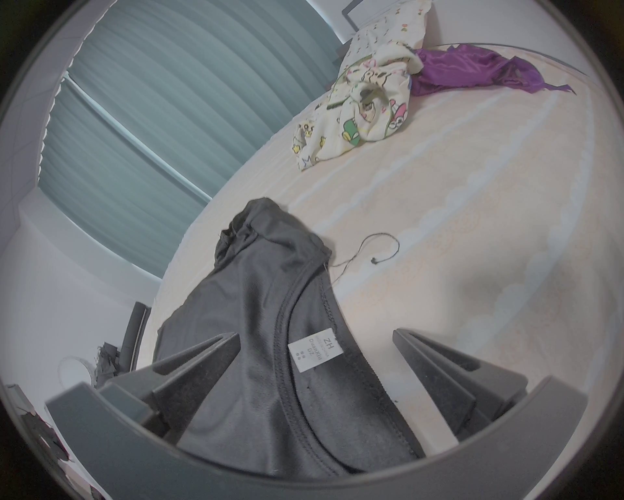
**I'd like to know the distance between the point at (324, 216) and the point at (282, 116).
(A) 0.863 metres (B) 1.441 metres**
B

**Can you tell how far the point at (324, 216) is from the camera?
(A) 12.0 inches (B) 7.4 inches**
B

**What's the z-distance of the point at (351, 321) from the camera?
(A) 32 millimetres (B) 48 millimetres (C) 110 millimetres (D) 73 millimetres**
C

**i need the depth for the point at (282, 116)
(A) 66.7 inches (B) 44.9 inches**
B

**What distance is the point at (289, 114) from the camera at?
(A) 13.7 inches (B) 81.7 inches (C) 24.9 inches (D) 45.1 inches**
D

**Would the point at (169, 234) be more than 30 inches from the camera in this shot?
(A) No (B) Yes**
B

